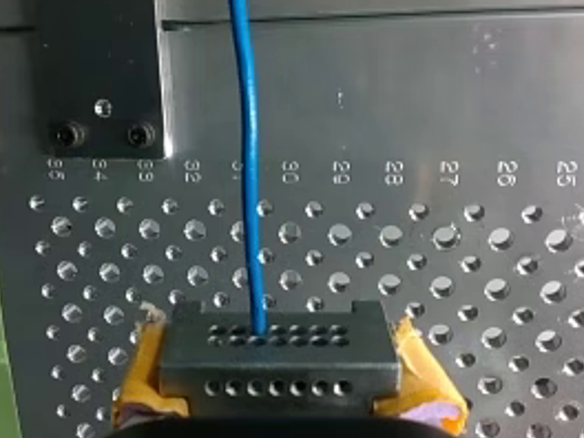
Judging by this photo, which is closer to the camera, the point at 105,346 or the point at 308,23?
the point at 308,23

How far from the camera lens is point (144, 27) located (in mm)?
252

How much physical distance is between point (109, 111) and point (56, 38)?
0.03m

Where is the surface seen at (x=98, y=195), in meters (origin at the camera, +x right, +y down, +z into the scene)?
(-0.081, -0.010, 0.276)

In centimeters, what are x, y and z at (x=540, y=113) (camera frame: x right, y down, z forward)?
(8.7, -3.7, 24.1)

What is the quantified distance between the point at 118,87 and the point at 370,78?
9.7cm

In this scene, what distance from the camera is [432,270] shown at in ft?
0.85

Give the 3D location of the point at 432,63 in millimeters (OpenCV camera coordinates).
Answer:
(50, -55, 242)

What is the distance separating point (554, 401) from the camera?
26.5 cm

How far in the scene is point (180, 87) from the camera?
26.0 centimetres

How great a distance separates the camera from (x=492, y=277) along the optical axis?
0.26 metres

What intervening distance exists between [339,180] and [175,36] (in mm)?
83

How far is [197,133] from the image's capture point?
0.26 meters

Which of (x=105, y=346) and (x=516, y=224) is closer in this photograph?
(x=516, y=224)

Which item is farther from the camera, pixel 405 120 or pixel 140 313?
pixel 140 313

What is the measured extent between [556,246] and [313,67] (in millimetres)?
112

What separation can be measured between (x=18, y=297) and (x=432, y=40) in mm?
206

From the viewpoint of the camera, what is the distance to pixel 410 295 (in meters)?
0.26

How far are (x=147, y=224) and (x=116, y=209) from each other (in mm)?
14

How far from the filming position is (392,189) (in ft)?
0.84

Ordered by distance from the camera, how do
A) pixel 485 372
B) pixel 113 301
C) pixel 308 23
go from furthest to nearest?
pixel 113 301 → pixel 485 372 → pixel 308 23

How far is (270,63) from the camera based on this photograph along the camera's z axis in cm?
25.2

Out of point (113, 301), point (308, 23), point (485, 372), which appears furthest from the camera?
point (113, 301)
